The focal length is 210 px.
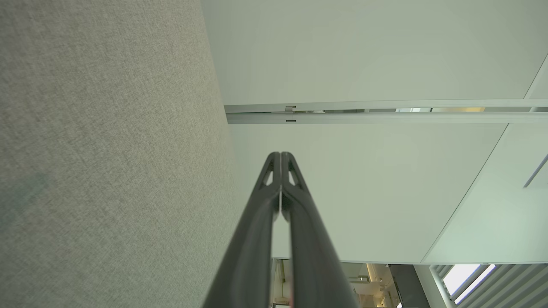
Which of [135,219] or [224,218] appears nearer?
[135,219]

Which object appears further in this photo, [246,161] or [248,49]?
[246,161]

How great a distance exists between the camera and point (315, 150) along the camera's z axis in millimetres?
778

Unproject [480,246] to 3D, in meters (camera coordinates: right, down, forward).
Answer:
(1.013, 0.489, 0.964)

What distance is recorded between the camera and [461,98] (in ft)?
2.11

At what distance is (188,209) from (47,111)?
0.17 meters

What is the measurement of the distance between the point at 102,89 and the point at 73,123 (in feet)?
0.11

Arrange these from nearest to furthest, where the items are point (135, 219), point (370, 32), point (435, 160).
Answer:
point (135, 219), point (370, 32), point (435, 160)

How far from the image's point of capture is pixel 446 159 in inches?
29.14

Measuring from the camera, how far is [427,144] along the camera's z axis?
2.355ft

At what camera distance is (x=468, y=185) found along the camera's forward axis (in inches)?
31.15

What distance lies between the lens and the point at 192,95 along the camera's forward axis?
0.27 metres

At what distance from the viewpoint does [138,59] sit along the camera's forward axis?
0.18 meters

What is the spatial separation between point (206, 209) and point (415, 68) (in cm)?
69.3

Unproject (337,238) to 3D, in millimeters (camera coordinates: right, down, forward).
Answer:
(319, 461, 1038)

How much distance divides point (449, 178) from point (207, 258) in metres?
0.92

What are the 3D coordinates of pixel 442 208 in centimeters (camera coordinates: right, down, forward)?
(71.9, 26.3, 86.7)

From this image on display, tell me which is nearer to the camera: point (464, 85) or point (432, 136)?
point (464, 85)

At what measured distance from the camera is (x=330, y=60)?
60.6cm

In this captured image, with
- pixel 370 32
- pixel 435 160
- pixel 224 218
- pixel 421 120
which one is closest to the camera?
pixel 224 218

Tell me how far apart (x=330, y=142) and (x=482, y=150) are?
21.19 inches

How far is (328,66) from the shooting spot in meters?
0.62

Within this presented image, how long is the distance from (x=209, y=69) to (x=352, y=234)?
99.1 cm
